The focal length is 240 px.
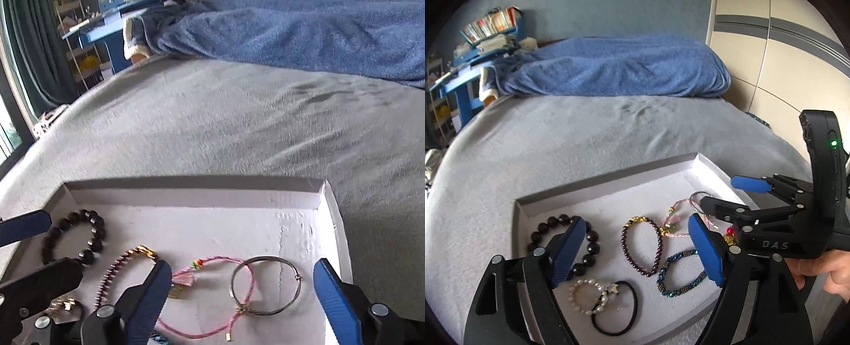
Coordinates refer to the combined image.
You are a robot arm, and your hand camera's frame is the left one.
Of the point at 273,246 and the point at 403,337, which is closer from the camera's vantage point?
the point at 403,337

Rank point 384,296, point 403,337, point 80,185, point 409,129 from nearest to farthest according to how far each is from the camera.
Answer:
point 403,337 → point 384,296 → point 80,185 → point 409,129

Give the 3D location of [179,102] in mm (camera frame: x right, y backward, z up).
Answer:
(-68, -466, 143)

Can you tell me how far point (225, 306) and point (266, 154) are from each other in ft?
0.61

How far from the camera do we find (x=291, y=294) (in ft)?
0.46

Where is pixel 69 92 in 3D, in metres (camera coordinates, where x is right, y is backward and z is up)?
(-1.251, -1.728, 0.728)

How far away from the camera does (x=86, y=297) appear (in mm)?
166

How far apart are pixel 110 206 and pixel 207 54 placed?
693 millimetres

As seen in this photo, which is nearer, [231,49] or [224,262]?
[224,262]

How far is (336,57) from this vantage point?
57.2 centimetres

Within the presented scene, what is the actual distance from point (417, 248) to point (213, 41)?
2.675 ft

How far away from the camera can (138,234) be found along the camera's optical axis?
8.33 inches

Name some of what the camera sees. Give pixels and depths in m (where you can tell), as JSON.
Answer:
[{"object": "pink cord bracelet", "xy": [204, 298]}, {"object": "grey bed cover", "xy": [397, 144], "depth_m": 0.259}]

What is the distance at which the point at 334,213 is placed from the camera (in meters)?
0.15

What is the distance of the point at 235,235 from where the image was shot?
0.621 feet

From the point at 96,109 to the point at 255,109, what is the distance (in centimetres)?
40.9

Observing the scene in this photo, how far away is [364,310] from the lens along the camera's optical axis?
6.1cm

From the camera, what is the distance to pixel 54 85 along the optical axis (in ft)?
5.08
